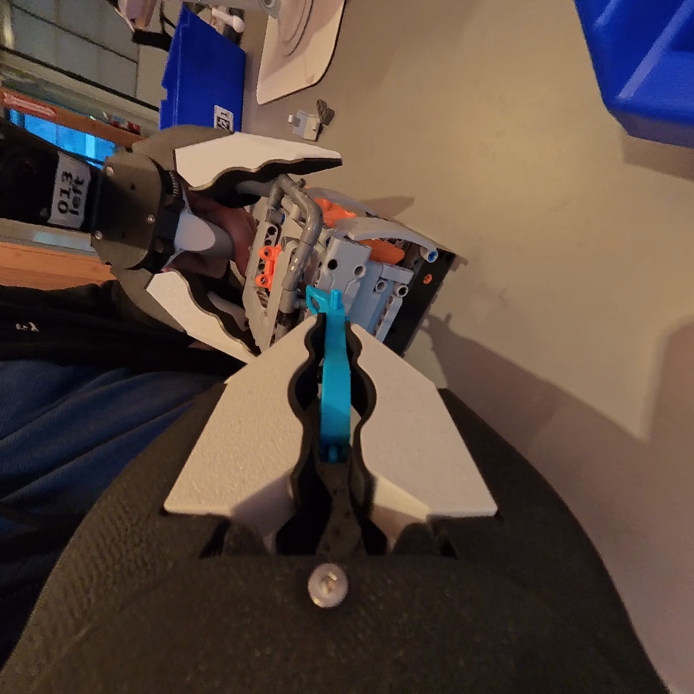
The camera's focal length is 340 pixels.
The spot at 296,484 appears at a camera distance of 69 mm.
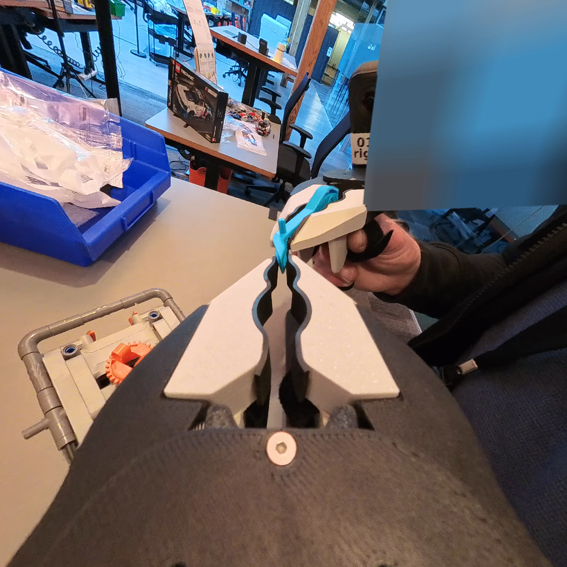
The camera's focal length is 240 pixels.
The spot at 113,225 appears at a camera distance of 284 mm.
